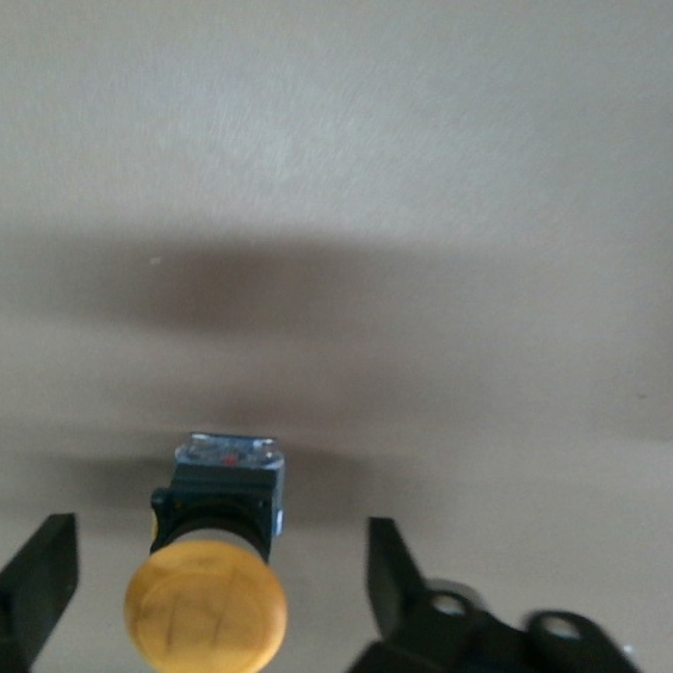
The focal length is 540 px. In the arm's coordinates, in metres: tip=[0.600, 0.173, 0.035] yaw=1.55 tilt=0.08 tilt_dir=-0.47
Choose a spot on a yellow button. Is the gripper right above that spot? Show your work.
Yellow button: at (205, 602)
Going straight down, the gripper lands at: (227, 536)
Error right in the picture ≈ -0.001 m
Error up in the picture ≈ 0.008 m, after correcting for the viewing angle (in raw pixels, the point is below the landing spot)
Picture right, in the arm's axes = (cos(yaw), sin(yaw)) = (cos(1.55), sin(1.55)) = (0.021, 1.000)
Picture up, in the arm's axes = (-sin(yaw), cos(yaw)) = (-1.000, 0.021)
Move = error right * picture right + error up * picture up = -0.001 * (0.021, 1.000) + 0.008 * (-1.000, 0.021) = (-0.008, -0.001) m
Goal = tip + move = (0.600, 0.173) + (-0.008, -0.001) = (0.592, 0.172) m
Length of the move = sqrt((-0.008)^2 + (-0.001)^2) = 0.008 m
Lined up (within 0.02 m)? 0.008 < 0.02, so yes
